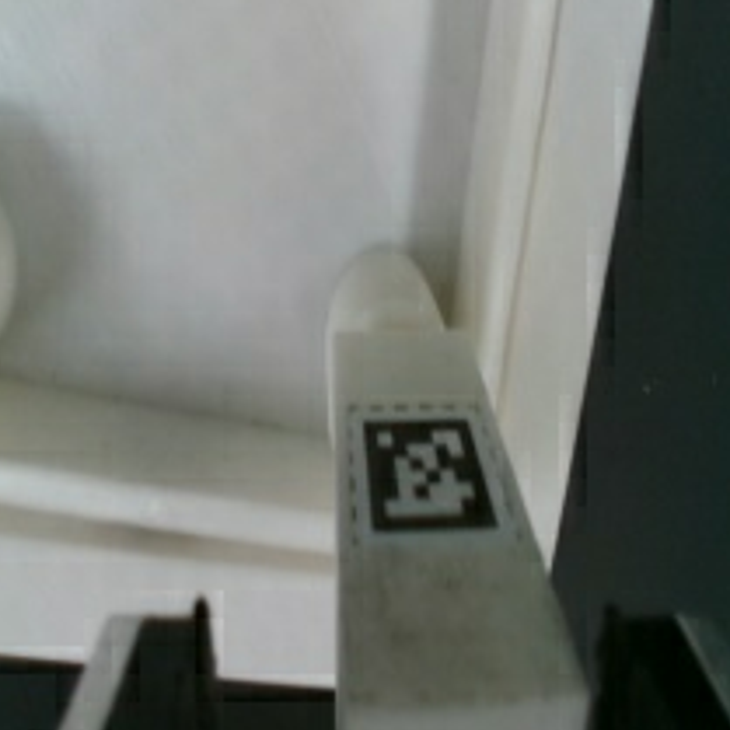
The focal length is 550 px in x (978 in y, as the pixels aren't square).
Which is closer to the camera if you compare the surface at (x=26, y=392) and the surface at (x=438, y=448)? Answer in a sentence.

Comparing the surface at (x=26, y=392) and the surface at (x=438, y=448), the smaller distance from the camera belongs to the surface at (x=438, y=448).

Range to the surface at (x=1, y=26) in centimeters? No need to be exact. Answer in a sentence.

Measured from the camera, the surface at (x=1, y=26) is 14 centimeters away.

distance from camera to the surface at (x=462, y=26) in centimeters? No need to be exact. Answer in a sentence.

The camera sees the surface at (x=462, y=26) at a depth of 15 centimeters.

Which has the lower depth value, the surface at (x=347, y=560) or the surface at (x=82, y=525)? Answer in a sentence.

Between the surface at (x=347, y=560) and the surface at (x=82, y=525), the one that comes first in depth is the surface at (x=347, y=560).

Please verify whether the lens is less than 6 centimeters from the surface at (x=316, y=497).

No.

how far is it the surface at (x=1, y=26) to the surface at (x=82, y=525)
(Unit: centimeters) No need to be exact. Answer in a sentence.

Between the surface at (x=1, y=26) and the surface at (x=82, y=525), the distance is 7 centimeters.

Measure the surface at (x=462, y=26) to the surface at (x=316, y=497), straight line. (Unit: centimeters) No need to be exact. Answer in a sentence.

The surface at (x=462, y=26) and the surface at (x=316, y=497) sit about 8 centimeters from each other.

